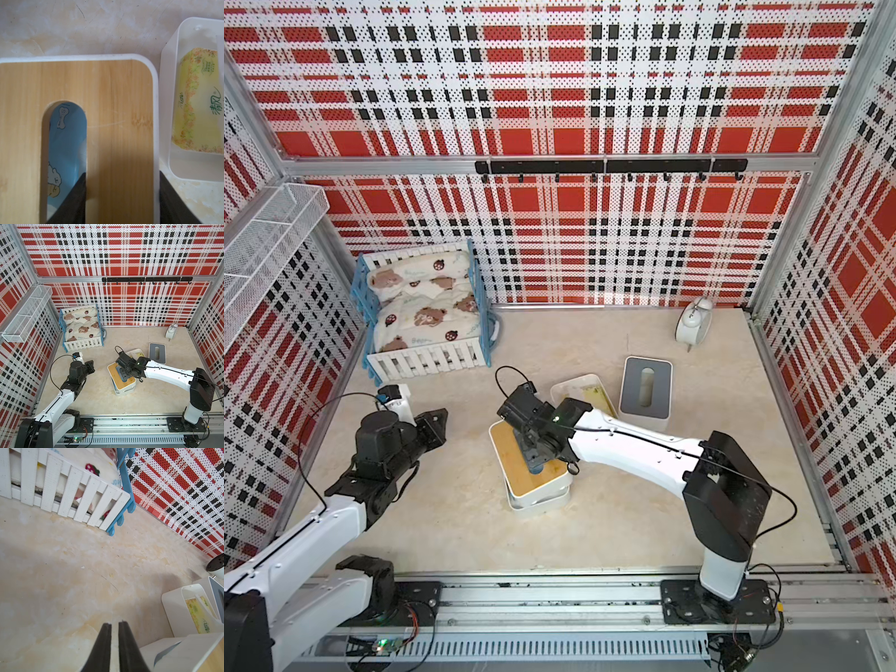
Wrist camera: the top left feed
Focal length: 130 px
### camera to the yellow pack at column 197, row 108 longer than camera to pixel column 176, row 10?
no

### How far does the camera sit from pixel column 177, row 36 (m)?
about 0.14 metres

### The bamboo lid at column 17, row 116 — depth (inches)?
about 3 inches

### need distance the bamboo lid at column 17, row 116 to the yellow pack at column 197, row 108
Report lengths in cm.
about 18 centimetres

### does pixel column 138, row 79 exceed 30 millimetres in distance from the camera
yes

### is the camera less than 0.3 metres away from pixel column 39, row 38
yes

